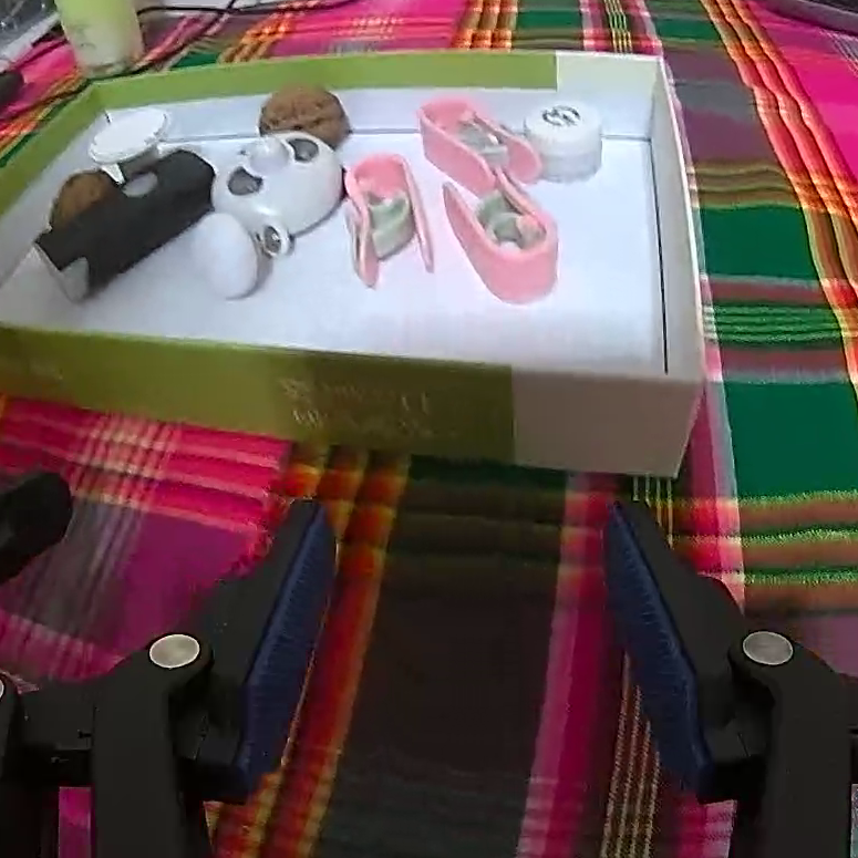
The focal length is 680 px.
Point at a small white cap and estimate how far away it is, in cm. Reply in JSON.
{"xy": [562, 132], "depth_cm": 21.5}
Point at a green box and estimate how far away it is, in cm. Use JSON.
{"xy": [329, 396], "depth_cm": 14.5}
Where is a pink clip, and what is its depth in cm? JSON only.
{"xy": [469, 146], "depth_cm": 22.0}
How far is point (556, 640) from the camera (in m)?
0.12
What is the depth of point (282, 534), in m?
0.10
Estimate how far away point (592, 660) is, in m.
0.12
